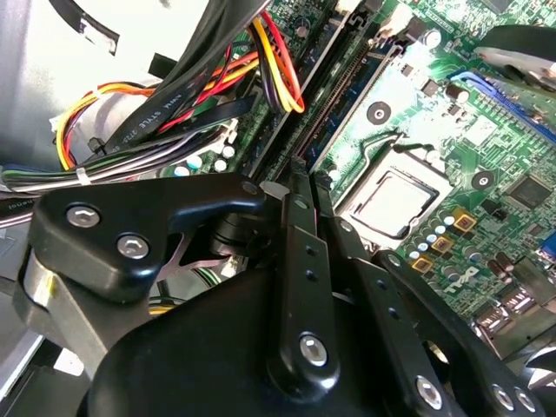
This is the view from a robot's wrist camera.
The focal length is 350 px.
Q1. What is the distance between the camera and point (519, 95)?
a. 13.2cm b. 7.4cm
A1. a. 13.2cm

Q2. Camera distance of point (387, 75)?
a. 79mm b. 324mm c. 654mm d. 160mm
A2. d. 160mm

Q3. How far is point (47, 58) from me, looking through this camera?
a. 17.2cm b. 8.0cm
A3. a. 17.2cm

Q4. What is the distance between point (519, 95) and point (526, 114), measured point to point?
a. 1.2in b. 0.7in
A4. a. 1.2in

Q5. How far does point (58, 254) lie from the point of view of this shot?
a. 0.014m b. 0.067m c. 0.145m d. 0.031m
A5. b. 0.067m

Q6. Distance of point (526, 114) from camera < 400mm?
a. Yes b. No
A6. a. Yes

